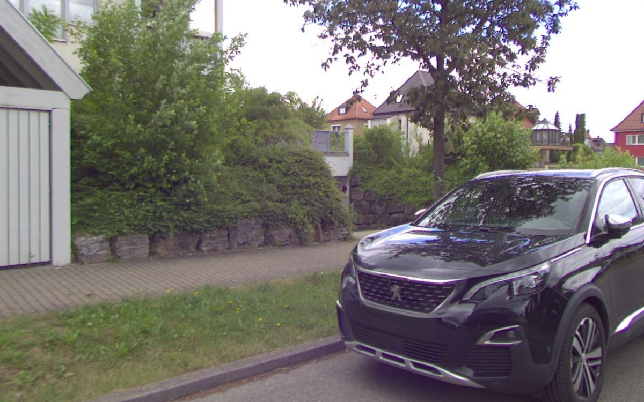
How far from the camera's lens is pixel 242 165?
11104 mm

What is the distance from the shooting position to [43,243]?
7.18 metres

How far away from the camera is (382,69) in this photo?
916 centimetres

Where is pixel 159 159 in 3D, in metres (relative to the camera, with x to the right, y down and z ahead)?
(-2.64, -0.63, 8.45)

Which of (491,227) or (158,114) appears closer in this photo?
(491,227)

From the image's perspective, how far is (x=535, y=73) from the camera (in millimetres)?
7829

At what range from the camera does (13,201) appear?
6.91 meters

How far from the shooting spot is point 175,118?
8599 millimetres

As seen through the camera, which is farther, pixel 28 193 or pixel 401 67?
pixel 401 67

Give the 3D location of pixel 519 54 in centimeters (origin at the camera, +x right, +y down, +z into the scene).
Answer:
(280, -201, 765)

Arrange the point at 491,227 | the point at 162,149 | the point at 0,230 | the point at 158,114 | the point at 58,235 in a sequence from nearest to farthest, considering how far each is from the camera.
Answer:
the point at 491,227 → the point at 0,230 → the point at 58,235 → the point at 158,114 → the point at 162,149

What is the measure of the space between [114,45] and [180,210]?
2956 mm

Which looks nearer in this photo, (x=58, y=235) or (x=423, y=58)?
(x=58, y=235)

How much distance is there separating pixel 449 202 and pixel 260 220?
16.9ft

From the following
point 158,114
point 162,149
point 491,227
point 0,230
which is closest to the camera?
point 491,227

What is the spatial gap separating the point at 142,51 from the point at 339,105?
2731 inches

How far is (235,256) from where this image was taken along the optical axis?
8.70 meters

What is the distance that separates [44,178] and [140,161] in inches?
58.2

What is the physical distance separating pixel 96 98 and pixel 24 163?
209 centimetres

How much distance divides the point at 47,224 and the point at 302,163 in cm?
569

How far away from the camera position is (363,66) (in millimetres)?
8215

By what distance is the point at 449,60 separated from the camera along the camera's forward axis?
6.92 meters

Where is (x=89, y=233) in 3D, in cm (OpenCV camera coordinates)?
(-341, 47, 766)
